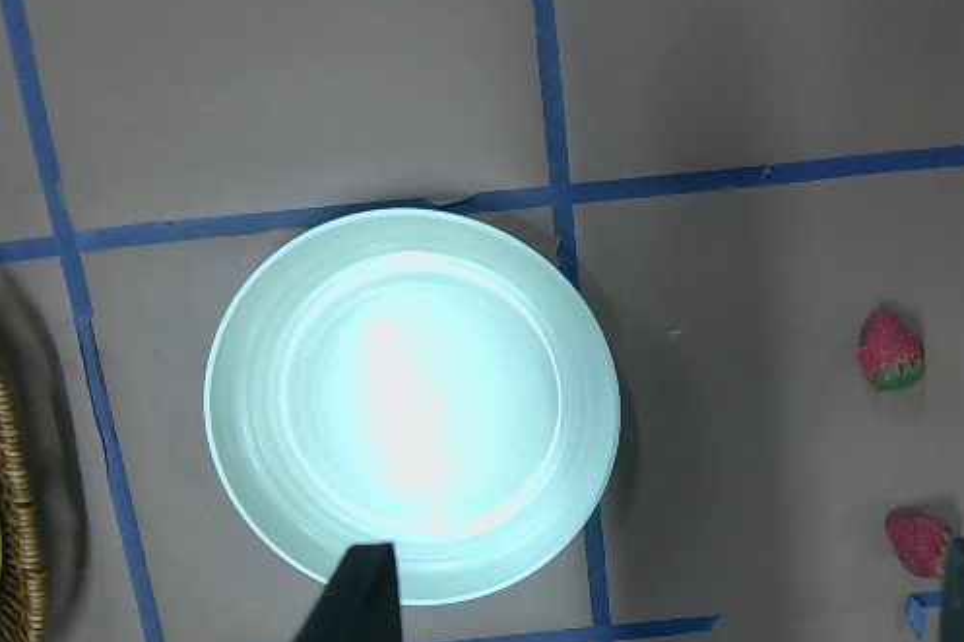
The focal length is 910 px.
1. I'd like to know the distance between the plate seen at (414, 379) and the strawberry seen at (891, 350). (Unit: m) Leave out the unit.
0.235
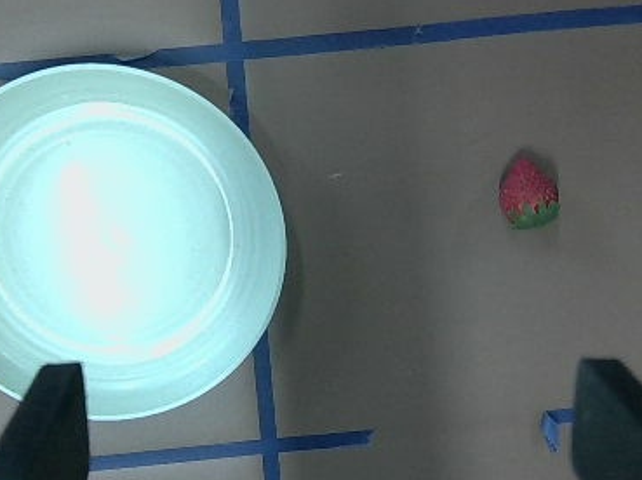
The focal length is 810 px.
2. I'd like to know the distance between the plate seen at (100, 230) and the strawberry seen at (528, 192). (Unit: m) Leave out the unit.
0.236
